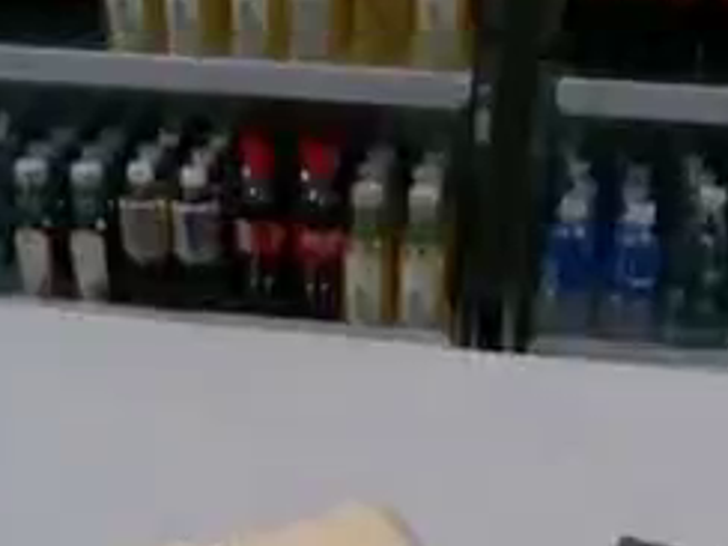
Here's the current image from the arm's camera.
<question>Figure out whether the point at (34, 31) or the point at (425, 413) is nearer the camera.</question>
<answer>point at (425, 413)</answer>
<question>Looking from the camera, how much further away is the point at (648, 323) than the point at (368, 544) in centimetres?</question>
<answer>89.4</answer>
<question>I'm checking: the point at (395, 478) further than 20 centimeters from the camera?</question>
<answer>yes</answer>
<question>please estimate depth for the point at (76, 341)
(Unit: centimetres)</question>
<answer>44.8</answer>
<question>How far apart, point to point, are the point at (34, 31) and the point at (425, 413) in centimetres?</question>
<answer>97.3</answer>
<question>Find the distance between the point at (395, 478) and the point at (368, 544). (Unit: centimetres)</question>
<answer>3.9</answer>
<question>So how far away from us is the point at (353, 7) in this picture in centimetres?</question>
<answer>116.0</answer>
